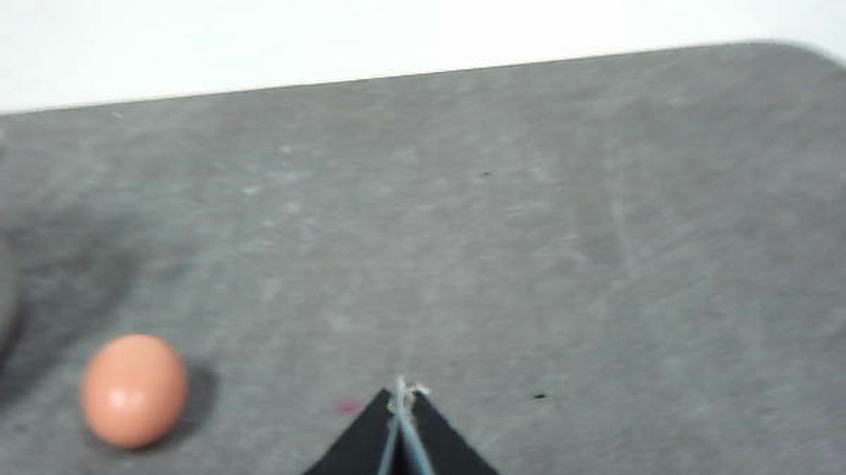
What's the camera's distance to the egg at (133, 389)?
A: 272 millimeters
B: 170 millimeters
A
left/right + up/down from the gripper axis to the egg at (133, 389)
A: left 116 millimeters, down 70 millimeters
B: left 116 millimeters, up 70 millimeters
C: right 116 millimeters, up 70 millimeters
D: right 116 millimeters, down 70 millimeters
A
